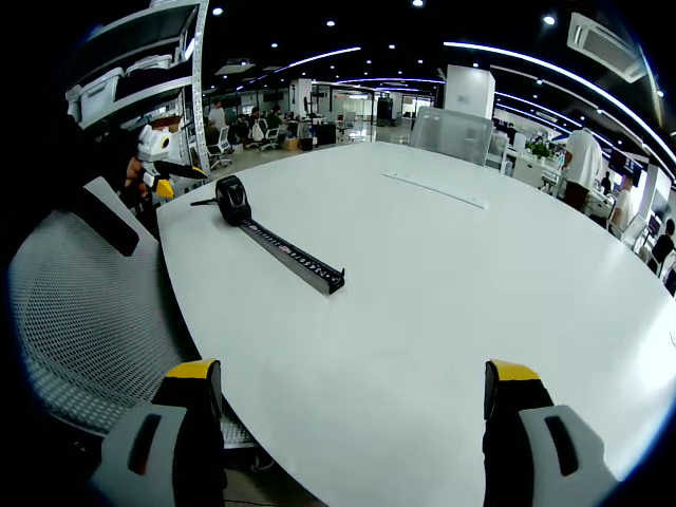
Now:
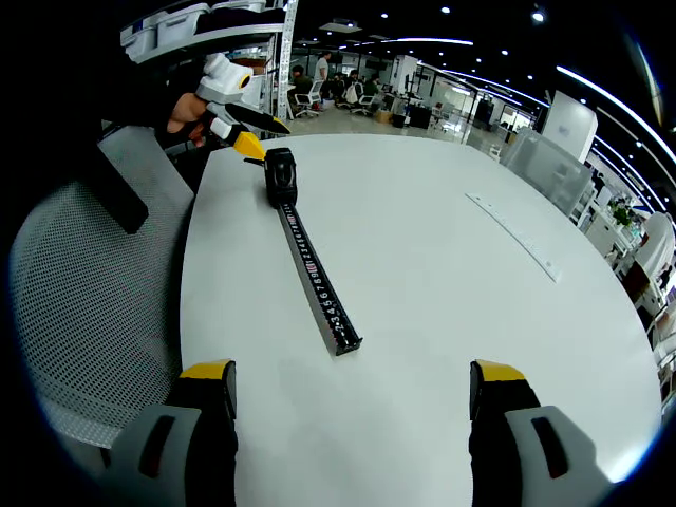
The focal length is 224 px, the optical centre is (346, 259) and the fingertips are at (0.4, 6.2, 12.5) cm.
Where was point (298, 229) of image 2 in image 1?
[261, 231]
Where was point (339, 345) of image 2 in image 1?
[330, 284]
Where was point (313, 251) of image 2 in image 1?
[280, 239]
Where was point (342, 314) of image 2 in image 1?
[321, 264]
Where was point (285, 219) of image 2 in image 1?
[248, 229]
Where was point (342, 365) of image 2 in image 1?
[337, 300]
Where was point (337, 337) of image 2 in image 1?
[326, 279]
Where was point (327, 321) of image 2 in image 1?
[314, 274]
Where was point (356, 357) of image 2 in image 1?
[344, 291]
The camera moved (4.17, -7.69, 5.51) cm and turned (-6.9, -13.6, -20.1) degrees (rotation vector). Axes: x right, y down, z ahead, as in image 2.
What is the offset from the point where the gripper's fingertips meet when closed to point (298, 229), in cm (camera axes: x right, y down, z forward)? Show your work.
Match in image 1: (261, 231)
Lens distortion: too large to triangulate
Depth by eye ≈ 29.8 cm
Right of the camera ≈ -6.6 cm
Down from the camera ≈ -4.1 cm
Offset = (right, down, depth) - fingertips = (-6.6, -4.1, 29.8) - (0.4, 6.2, 12.5) = (-7.0, -10.3, 17.3) cm
Is that point where the fingertips would close? no
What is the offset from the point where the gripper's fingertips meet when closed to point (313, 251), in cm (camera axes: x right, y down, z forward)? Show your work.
Match in image 1: (280, 239)
Lens distortion: small
Corrected for the turn = (280, 239) rotated by (6.9, 13.6, 20.1) degrees = (348, 201)
Shift in y = 201 - 251 = -50 px
Pixels from centre = 201 - 259 = -58 px
Depth = (focal length * move down - pixels from centre * move ahead) / shift = (224 * (-7.69) - (-58) * 5.51) / (-50) = (-1722.56 - (-319.58)) / (-50) = -1402.98 / (-50) = 28.1 cm
Right of the camera = (x - centre x) * depth / focal length = (313 - 346) * 28.1 / 224 = -4.1 cm
Down from the camera = (y - centre y) * depth / focal length = (251 - 259) * 28.1 / 224 = -1.0 cm
Offset = (right, down, depth) - fingertips = (-4.1, -1.0, 28.1) - (0.4, 6.2, 12.5) = (-4.5, -7.2, 15.6) cm
Is that point where the fingertips would close? no
